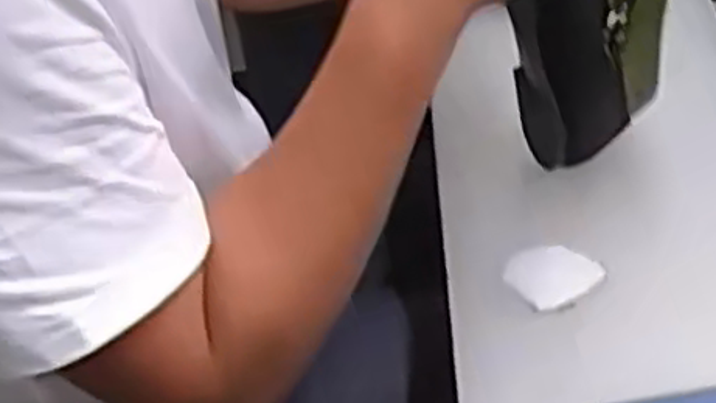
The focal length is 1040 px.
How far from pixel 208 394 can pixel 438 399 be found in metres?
0.31

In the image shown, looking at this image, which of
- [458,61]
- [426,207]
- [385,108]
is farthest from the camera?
[458,61]

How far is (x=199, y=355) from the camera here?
481 millimetres

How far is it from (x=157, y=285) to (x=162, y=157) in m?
0.06

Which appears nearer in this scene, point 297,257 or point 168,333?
point 168,333

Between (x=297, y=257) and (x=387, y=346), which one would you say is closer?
(x=297, y=257)

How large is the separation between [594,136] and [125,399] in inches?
14.85

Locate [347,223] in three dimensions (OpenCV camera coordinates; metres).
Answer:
(-0.005, 0.011, 0.539)

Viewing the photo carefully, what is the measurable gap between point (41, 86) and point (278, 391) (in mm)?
199

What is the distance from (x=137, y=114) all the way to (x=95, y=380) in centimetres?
12.2

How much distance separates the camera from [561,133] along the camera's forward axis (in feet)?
2.24

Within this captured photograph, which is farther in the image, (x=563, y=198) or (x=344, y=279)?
(x=563, y=198)

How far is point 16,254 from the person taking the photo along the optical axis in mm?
435

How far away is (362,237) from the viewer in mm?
545

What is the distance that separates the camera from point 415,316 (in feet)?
2.54

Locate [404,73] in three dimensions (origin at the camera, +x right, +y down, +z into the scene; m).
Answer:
(0.024, -0.064, 0.524)

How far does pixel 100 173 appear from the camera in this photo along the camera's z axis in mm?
456

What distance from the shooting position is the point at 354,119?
53.5cm

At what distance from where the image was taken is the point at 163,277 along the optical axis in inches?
18.29

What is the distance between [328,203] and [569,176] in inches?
8.98

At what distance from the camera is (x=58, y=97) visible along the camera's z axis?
1.437ft

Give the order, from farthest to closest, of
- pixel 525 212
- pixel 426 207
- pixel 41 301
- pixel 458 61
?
pixel 458 61 > pixel 426 207 > pixel 525 212 > pixel 41 301

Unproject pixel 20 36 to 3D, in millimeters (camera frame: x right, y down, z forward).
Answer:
(-133, -65, 421)
